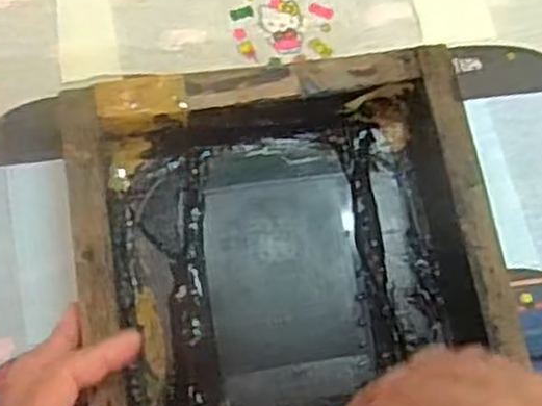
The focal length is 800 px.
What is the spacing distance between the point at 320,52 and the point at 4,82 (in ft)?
0.725

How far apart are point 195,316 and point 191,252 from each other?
0.042 meters

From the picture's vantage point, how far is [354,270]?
0.520 m

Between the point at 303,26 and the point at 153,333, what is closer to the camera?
the point at 153,333

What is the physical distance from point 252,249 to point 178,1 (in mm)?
194

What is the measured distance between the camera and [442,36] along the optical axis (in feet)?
1.950

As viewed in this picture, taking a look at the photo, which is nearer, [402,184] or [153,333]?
[153,333]

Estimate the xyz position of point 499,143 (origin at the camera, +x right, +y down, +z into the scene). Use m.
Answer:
(0.154, -0.040, 0.567)

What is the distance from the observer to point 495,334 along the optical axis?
1.547ft

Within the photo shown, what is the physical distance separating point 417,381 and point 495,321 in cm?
12.9

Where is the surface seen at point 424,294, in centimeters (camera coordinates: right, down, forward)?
(9.8, 5.8, 52.2)

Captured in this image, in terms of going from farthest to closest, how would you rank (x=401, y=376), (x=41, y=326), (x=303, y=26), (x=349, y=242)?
(x=303, y=26)
(x=349, y=242)
(x=41, y=326)
(x=401, y=376)

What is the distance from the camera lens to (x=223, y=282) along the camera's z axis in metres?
0.504

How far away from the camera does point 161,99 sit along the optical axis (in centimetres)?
49.8

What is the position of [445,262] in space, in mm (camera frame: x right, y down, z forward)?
(112, 39, 530)

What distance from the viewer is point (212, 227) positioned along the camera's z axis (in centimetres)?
51.5

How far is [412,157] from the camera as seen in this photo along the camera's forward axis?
0.550 metres

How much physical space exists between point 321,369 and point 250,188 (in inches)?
4.91

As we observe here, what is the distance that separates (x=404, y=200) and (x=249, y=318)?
13.2 centimetres

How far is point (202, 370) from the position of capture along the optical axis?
1.589 ft

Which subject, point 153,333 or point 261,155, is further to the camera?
point 261,155

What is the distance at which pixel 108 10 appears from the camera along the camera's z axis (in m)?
0.569

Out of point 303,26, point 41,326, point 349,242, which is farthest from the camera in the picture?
point 303,26
